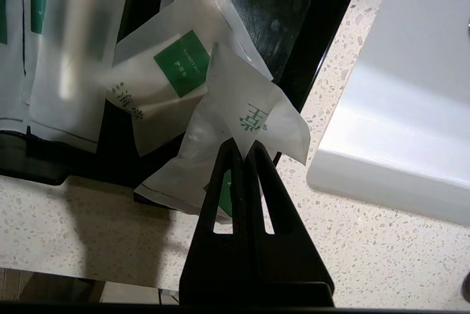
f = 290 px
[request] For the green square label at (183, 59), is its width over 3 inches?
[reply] No.
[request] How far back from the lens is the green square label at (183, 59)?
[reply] Estimated at 16.8 centimeters.
